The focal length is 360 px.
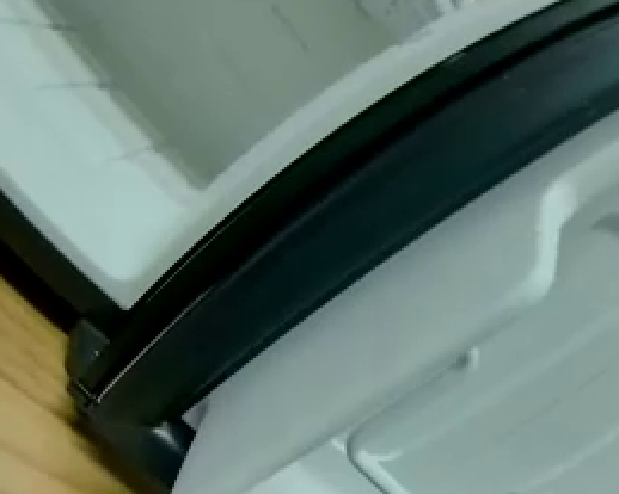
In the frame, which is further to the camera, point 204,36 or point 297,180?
point 204,36

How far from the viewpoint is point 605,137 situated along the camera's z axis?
8.1cm

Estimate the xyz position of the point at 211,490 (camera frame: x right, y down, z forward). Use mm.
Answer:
(-31, 64, 89)

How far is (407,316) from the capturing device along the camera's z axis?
0.256ft

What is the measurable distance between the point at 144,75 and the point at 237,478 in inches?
14.13

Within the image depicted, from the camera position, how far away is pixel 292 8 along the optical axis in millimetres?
313

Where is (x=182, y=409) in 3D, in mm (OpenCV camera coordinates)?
(-50, 58, 130)

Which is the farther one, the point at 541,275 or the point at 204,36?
the point at 204,36

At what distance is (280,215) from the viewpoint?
11.4cm

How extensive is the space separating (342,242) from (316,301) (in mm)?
21

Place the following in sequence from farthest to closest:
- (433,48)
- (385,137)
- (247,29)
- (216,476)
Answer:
(247,29)
(433,48)
(385,137)
(216,476)

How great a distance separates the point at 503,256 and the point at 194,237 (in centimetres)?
12.8

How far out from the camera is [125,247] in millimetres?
188

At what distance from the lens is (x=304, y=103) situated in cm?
33.8

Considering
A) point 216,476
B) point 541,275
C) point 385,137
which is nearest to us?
point 541,275

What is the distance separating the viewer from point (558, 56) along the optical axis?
0.285 feet

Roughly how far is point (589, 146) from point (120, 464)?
21.5 centimetres

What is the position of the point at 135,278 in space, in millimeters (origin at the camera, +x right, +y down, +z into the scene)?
(-80, 12, 168)

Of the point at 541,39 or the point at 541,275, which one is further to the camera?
the point at 541,39

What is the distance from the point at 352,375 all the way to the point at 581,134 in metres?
0.097

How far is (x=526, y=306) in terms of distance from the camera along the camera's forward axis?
5.5 cm

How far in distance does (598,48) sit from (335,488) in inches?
7.42

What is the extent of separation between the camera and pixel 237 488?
0.275 ft
